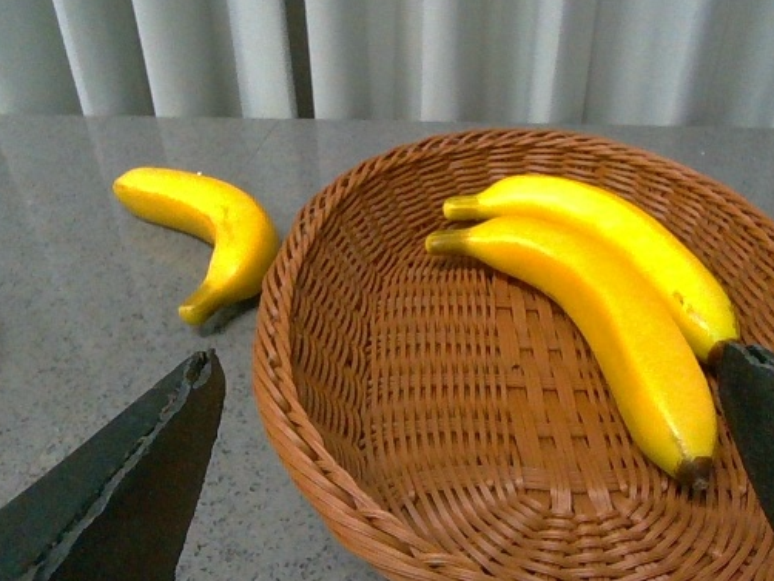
- the yellow banana seen at 699,302 L-R distance from jaws (millimetres): 135 to the right
- the wicker basket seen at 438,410 distance (gripper tips) (millimetres): 191
- the yellow banana seen at 699,302 forward distance from tips along the approach axis (millimetres): 162
